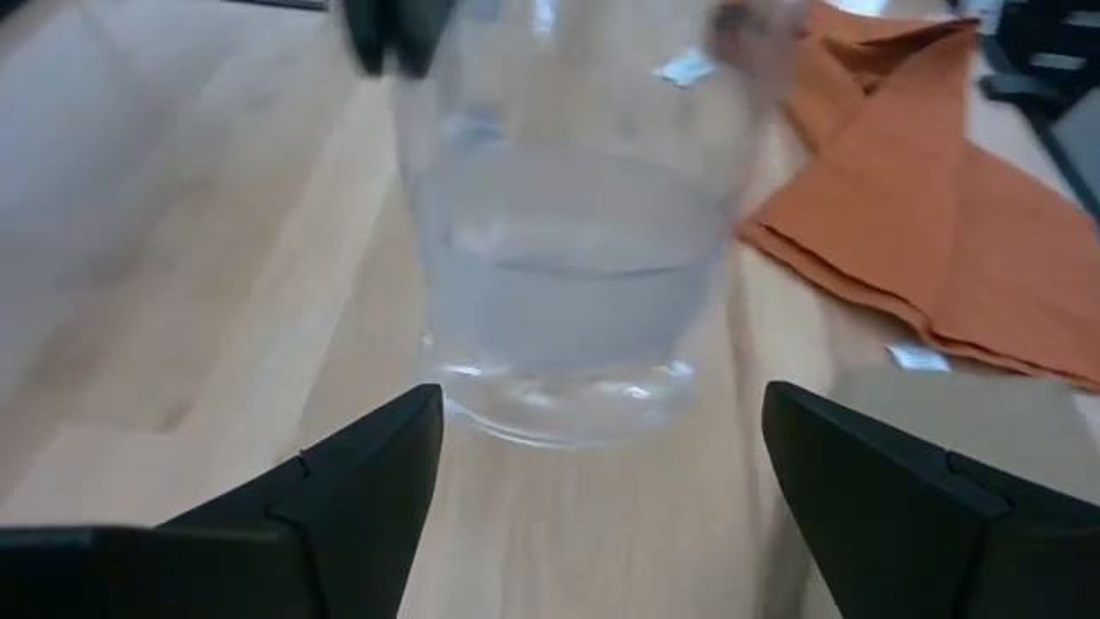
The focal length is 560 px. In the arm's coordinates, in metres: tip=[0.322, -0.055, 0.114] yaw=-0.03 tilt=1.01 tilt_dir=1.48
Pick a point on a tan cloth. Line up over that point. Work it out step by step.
Tan cloth: pixel (906, 222)
Where the gripper would land: (551, 567)
Error right in the picture ≈ 0.194 m
Error up in the picture ≈ 0.174 m
Picture right, in the arm's axes = (cos(yaw), sin(yaw)) = (cos(-0.03), sin(-0.03)) = (1.000, -0.030)
Picture up, in the arm's axes = (-sin(yaw), cos(yaw)) = (0.030, 1.000)
Move = error right × picture right + error up × picture up = 0.194 × (1.000, -0.030) + 0.174 × (0.030, 1.000) = (0.199, 0.168) m
Goal = tip + move = (0.322, -0.055) + (0.199, 0.168) = (0.521, 0.113) m
Distance to move = √(0.199² + 0.168²) = 0.260 m
Lined up before moving (within 0.02 m)? 0.260 ≥ 0.02, so no
